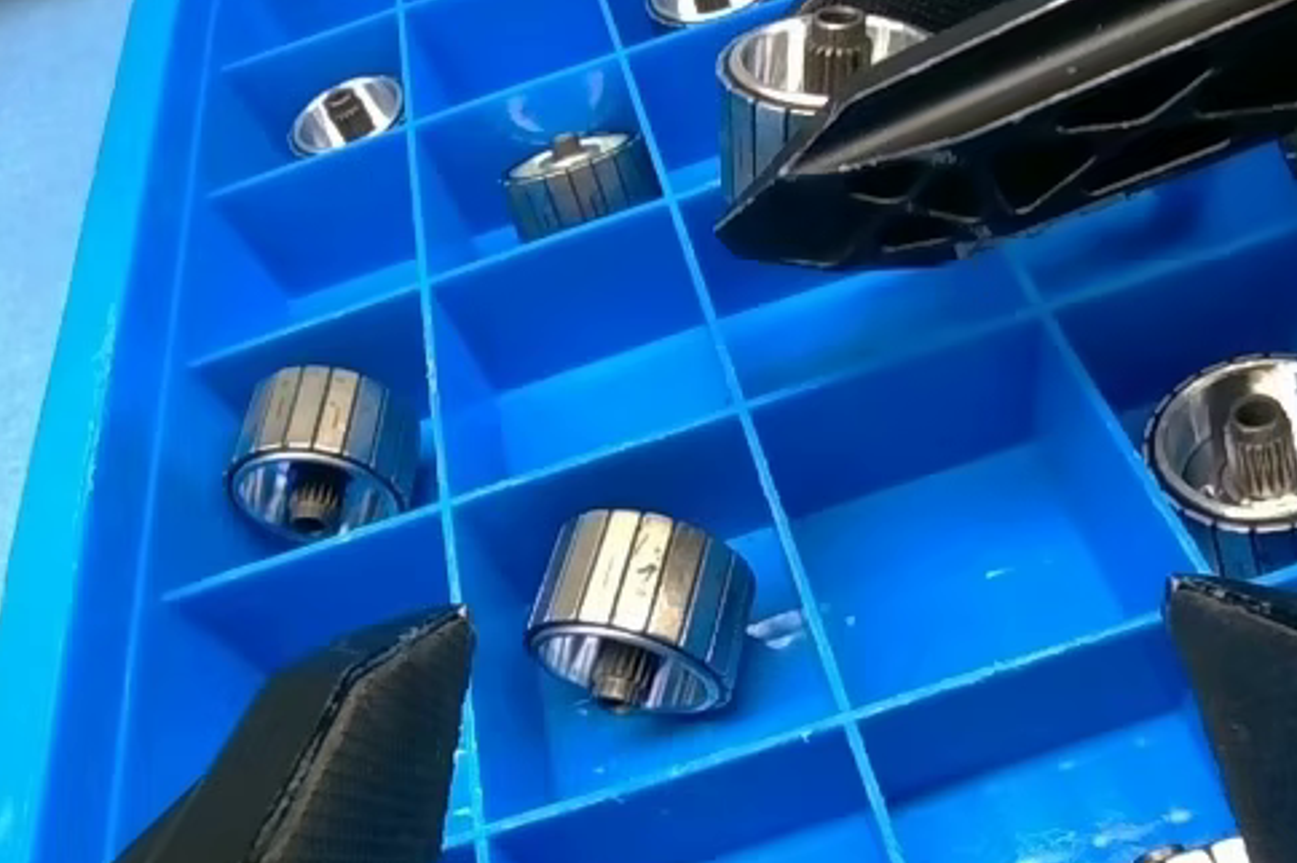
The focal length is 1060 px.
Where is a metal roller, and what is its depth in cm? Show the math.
Position in the image: (641, 609)
Opposite edges: (540, 591), (742, 634)
Span in the image = √((742 − 540)² + (634 − 591)²) = 207 px
True span ≈ 3.2 cm
Depth = focal length × true span / span in the image = 1060 × 3.2 / 207 = 16.4 cm
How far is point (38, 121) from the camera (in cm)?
34.0
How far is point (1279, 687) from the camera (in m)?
0.08
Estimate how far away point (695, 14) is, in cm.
24.2
